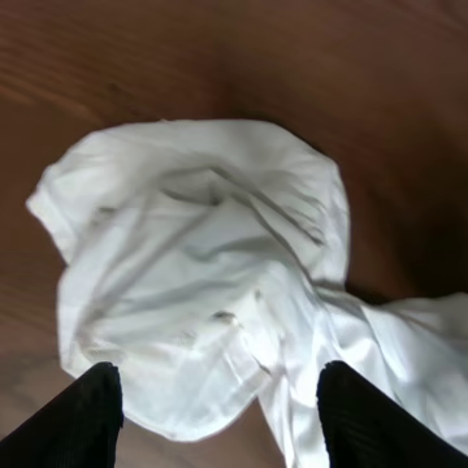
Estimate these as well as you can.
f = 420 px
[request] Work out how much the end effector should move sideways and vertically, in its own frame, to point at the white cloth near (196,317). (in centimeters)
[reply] 1.4 cm left / 8.1 cm down
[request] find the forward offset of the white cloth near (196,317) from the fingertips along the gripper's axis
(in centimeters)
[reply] 13.1 cm
